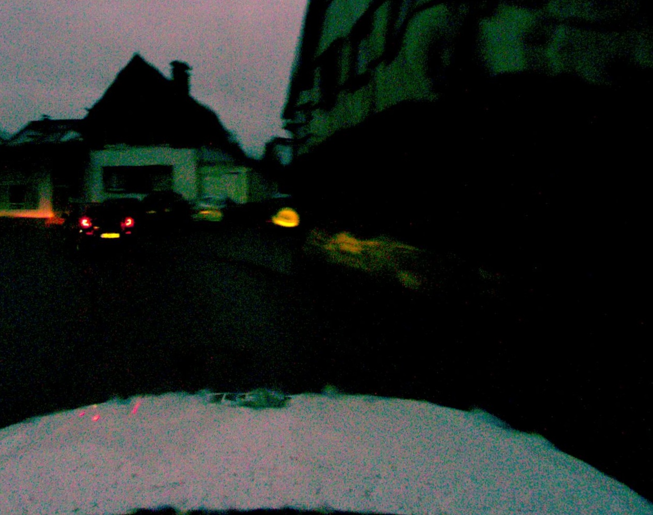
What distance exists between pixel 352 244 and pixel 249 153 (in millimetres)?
18870

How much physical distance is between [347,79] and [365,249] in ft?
11.8

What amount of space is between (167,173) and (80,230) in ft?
48.4

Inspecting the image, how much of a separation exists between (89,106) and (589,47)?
26.9m

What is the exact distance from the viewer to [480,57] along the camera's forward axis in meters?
6.76

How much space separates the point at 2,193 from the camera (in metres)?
30.7

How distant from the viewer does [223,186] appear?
2805cm

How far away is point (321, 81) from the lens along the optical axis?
1241cm

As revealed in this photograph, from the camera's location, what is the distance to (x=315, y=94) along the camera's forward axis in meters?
12.8

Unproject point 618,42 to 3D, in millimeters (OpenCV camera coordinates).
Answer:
(3778, -2818, 7166)

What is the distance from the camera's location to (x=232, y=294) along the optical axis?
8.28 meters

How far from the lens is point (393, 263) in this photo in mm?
8768

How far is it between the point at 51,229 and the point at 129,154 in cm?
728

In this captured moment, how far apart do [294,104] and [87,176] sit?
13.0m

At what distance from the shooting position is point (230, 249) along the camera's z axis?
14.7 metres

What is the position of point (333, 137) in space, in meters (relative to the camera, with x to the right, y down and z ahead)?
(0.14, -2.68, 11.54)

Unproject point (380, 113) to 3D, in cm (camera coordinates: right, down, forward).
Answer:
(91, -248, 896)

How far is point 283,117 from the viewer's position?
88.5 ft
